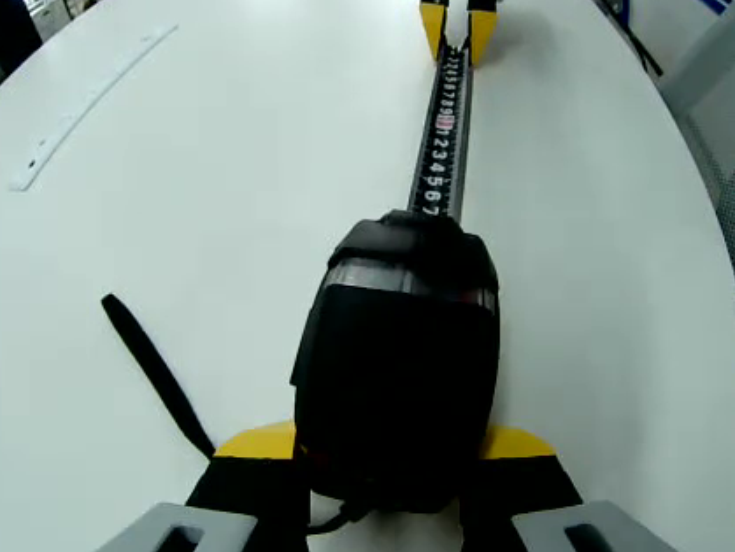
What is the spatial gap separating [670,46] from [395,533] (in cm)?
257.8

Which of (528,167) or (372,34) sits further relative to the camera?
(372,34)

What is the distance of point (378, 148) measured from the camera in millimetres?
219

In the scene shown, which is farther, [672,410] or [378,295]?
[672,410]

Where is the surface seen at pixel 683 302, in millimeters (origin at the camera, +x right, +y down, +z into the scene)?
(168, 19, 146)

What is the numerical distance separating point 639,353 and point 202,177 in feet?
0.899

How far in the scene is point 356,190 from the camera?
0.204 m

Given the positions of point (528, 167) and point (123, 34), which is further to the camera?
point (123, 34)

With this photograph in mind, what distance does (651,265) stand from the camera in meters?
0.159

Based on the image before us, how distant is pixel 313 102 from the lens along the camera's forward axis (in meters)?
0.250

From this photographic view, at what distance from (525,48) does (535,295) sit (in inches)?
9.80

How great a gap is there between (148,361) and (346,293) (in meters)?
0.144

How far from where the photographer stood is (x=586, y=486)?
0.119 metres

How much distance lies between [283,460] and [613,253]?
0.594 ft

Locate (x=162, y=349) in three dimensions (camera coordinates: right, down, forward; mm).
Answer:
(-107, 40, 171)

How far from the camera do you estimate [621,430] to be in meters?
0.126

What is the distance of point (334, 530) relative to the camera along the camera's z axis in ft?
0.416

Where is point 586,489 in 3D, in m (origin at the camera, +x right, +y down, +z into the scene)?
(0.088, 0.094, 0.118)

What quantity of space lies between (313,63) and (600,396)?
12.43 inches

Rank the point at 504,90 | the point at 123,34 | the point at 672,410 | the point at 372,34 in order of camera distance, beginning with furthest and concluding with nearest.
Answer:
the point at 123,34 > the point at 372,34 > the point at 504,90 > the point at 672,410

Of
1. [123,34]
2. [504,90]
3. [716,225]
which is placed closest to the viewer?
[716,225]

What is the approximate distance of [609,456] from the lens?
122 millimetres

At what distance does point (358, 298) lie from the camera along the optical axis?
8.2 cm
